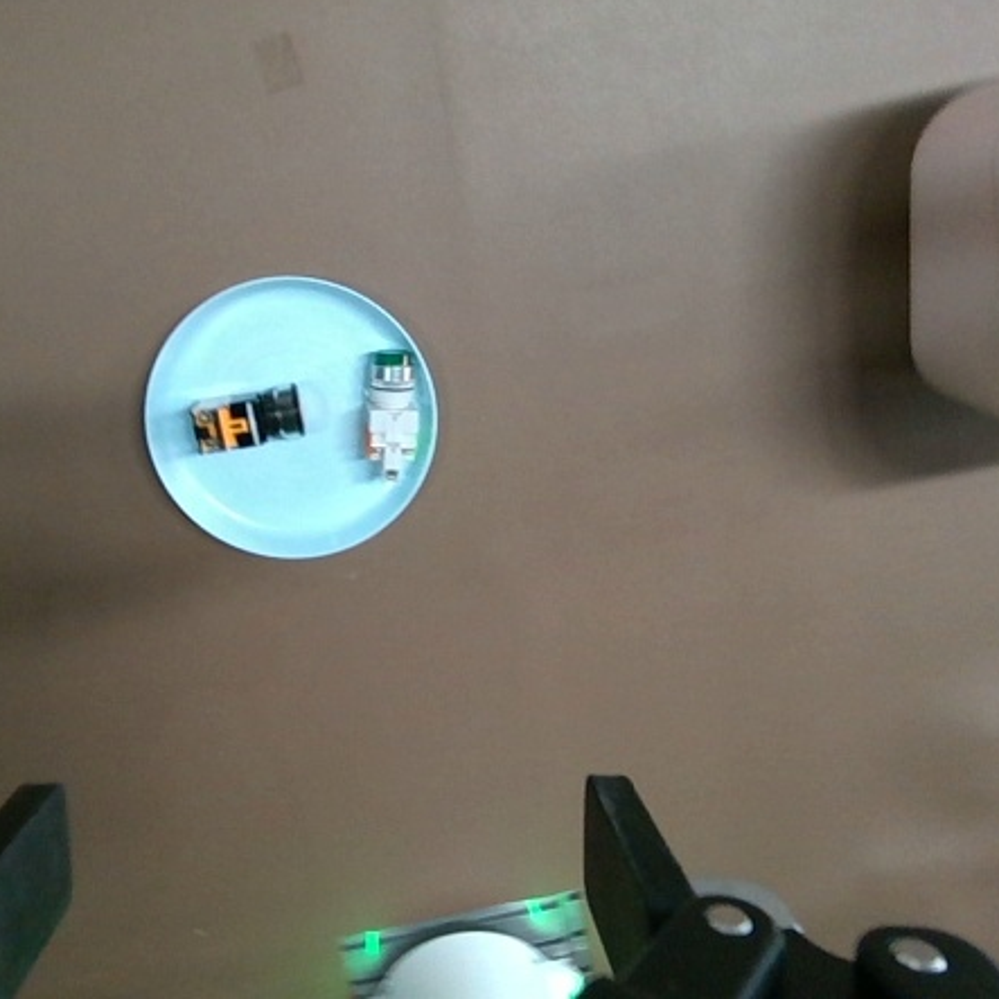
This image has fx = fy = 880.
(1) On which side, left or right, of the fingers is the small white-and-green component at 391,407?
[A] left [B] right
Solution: B
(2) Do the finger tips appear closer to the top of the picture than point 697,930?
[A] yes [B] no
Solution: A
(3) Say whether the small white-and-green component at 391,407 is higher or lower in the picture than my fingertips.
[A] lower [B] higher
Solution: B
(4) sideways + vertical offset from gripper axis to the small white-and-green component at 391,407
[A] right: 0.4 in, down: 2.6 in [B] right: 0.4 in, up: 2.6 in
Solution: B
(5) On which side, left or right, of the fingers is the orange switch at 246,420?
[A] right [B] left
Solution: B
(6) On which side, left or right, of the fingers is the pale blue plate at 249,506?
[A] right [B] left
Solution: B
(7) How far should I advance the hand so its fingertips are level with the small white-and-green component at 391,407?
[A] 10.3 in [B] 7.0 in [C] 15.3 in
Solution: C
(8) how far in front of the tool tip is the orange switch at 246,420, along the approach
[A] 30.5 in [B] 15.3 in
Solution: B
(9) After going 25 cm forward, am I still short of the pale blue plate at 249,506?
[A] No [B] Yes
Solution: B
